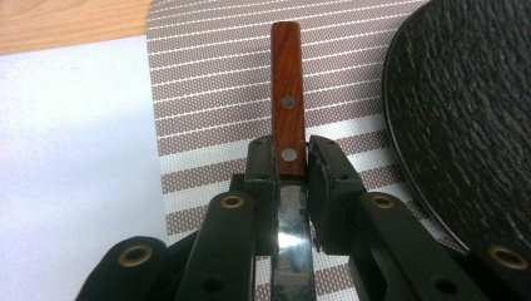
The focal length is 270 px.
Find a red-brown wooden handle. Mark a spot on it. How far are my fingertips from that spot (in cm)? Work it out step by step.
Where the fingertips would meet: at (288, 168), depth ≈ 11.4 cm
Red-brown wooden handle: at (286, 75), depth ≈ 11.9 cm
Ahead = object depth - fingertip depth = 11.9 - 11.4 = 0.5 cm
Right of the fingertips ≈ -0.1 cm
Down from the fingertips ≈ -4.0 cm
Straight-line distance = sqrt(ahead^2 + right^2 + down^2) = sqrt(0.5^2 + (-0.1)^2 + (-4.0)^2) = 4.0 cm
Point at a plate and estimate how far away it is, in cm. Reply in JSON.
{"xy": [462, 126], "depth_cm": 16.0}
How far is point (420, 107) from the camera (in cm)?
15.9
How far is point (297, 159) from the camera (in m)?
0.100
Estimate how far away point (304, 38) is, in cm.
19.6
